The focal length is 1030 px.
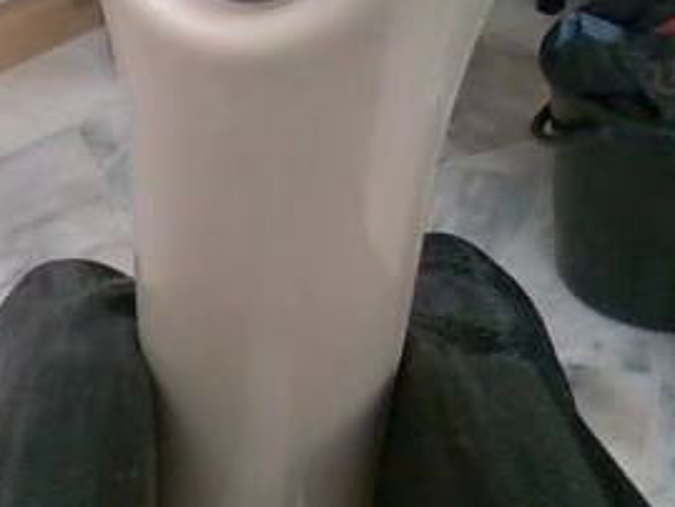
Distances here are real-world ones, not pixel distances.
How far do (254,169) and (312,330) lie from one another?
14 millimetres

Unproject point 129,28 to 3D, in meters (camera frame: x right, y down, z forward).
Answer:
(-0.013, -0.015, 0.065)

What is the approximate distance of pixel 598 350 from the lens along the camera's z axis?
111.2cm

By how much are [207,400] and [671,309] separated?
1.070 m

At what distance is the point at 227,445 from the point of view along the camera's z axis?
0.080 m

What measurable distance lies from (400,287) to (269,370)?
0.037ft

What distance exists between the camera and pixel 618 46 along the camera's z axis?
3.405 feet

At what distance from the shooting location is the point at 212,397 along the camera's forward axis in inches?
3.03

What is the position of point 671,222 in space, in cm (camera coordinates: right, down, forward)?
(31.0, -2.9, 102.1)

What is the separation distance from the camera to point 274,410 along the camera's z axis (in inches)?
3.04

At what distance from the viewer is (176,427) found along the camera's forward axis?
0.263 ft

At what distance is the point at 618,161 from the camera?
1.004 metres

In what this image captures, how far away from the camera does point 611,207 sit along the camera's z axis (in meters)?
1.048

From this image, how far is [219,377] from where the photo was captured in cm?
7.6

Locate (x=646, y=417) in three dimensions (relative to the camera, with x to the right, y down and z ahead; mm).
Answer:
(292, 159, 1038)
